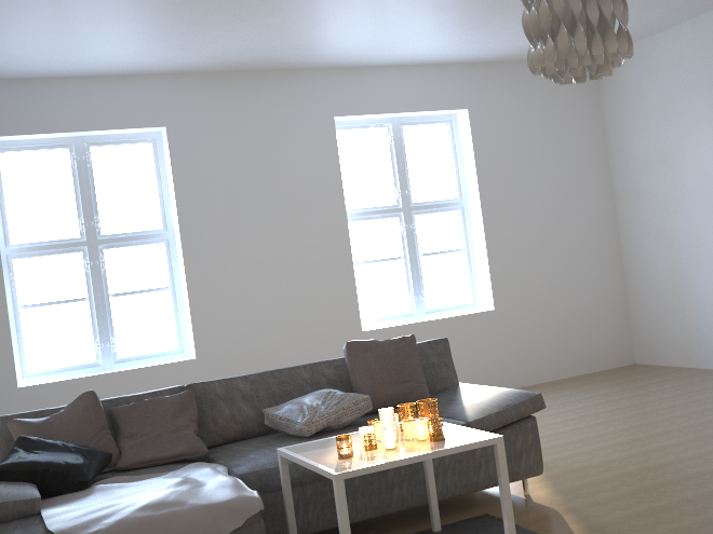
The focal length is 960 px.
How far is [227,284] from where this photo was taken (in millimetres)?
7225

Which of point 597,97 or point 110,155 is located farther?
point 597,97

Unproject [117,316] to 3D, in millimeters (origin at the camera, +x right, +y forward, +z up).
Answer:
(-1745, 7188, -362)

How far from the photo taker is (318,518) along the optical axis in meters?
4.15

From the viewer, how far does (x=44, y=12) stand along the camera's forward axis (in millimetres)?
5300

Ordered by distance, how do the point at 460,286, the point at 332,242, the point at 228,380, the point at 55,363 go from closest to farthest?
the point at 228,380 < the point at 55,363 < the point at 332,242 < the point at 460,286

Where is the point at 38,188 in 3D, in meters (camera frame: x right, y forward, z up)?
(-2.26, 7.04, 0.57)

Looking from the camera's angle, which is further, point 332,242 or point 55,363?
point 332,242

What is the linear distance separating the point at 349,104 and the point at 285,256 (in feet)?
4.37

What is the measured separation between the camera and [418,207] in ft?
26.4

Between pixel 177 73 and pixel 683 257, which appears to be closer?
pixel 177 73

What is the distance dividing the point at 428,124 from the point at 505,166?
75 centimetres

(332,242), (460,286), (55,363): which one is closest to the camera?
(55,363)

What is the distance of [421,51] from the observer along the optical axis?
7347 mm

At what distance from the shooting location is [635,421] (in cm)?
597

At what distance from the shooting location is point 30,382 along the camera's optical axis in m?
6.92

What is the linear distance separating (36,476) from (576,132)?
586 cm

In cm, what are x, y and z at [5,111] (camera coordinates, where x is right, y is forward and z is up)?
(-239, 675, 107)

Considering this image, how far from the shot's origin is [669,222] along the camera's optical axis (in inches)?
309

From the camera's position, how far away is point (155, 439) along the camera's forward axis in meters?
4.54

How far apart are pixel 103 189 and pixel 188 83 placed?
3.28ft

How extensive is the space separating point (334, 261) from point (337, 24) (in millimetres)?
2010

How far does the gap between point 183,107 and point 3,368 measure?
2.21 metres
